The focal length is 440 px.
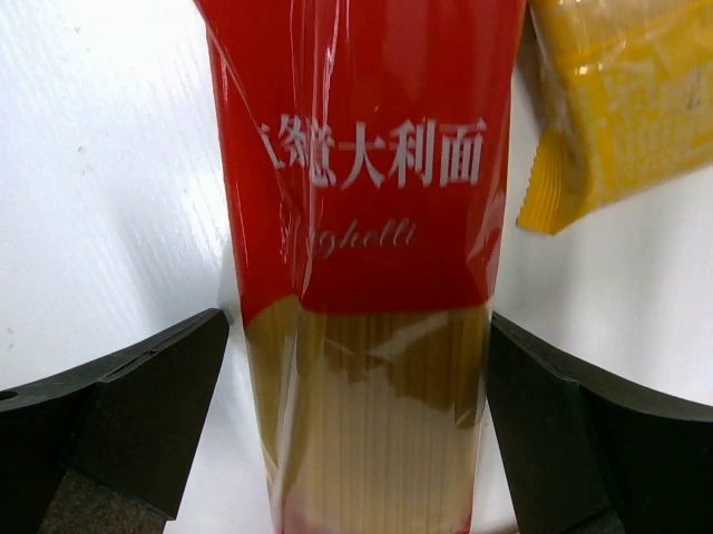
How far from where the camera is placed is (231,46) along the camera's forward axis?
8.8cm

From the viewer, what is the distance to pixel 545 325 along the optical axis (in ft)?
0.49

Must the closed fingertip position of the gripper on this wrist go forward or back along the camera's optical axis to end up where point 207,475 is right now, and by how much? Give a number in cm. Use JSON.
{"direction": "forward", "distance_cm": 4.1}

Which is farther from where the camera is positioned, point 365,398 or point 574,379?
point 365,398

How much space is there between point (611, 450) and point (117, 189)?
14.0 cm

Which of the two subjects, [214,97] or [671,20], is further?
[214,97]

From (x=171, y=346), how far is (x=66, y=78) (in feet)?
0.26

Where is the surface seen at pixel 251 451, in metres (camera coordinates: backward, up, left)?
(-0.182, -0.079, 0.048)

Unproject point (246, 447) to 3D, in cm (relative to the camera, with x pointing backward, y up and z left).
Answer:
(-18.2, -7.7, 5.0)

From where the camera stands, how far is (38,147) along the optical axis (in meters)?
0.12

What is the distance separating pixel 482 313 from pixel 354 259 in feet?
0.12

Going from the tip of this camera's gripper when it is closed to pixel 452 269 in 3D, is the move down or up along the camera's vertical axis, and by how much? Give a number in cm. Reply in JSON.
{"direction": "up", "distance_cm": 1.8}

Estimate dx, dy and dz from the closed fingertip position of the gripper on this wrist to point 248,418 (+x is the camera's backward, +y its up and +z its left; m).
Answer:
(-0.025, -0.043, 0.041)

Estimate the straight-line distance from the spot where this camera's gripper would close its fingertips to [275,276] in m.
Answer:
0.04

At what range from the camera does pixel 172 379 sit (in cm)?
11.1

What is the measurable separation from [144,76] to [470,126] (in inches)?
3.60

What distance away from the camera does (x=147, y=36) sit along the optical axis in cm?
11.1

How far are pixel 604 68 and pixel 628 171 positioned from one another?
2.6 centimetres

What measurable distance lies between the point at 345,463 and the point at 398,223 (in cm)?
7.2

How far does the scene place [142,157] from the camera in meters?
0.13

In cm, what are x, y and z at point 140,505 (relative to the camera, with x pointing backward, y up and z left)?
(-9.6, -5.4, 5.0)

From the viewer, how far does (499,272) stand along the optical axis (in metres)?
0.14

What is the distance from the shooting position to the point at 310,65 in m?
0.08

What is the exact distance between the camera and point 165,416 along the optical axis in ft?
0.35
